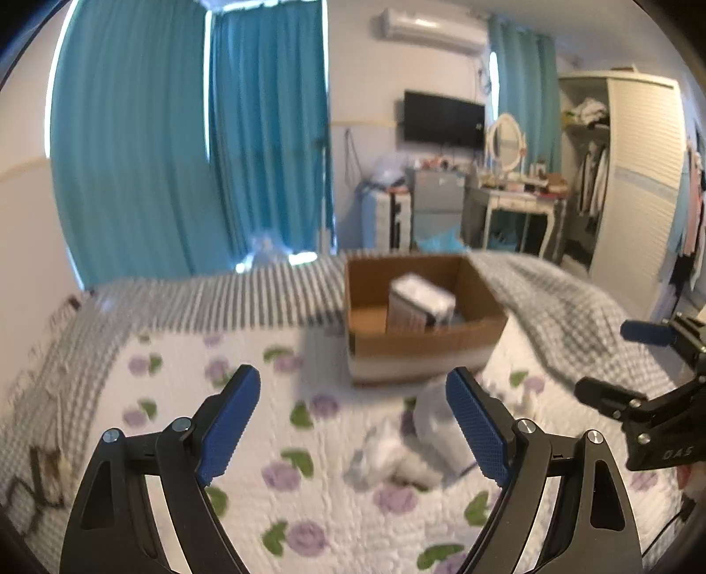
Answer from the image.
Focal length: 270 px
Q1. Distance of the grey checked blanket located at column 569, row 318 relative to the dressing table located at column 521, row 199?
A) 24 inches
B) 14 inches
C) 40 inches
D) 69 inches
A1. D

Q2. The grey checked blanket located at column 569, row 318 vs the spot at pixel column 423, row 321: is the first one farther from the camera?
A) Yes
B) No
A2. A

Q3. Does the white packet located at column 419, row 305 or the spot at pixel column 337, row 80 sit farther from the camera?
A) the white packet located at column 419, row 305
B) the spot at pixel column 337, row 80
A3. B

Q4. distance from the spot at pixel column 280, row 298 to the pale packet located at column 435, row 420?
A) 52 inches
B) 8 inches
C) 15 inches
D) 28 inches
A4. C

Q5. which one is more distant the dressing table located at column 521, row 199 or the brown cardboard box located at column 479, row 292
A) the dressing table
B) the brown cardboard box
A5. A

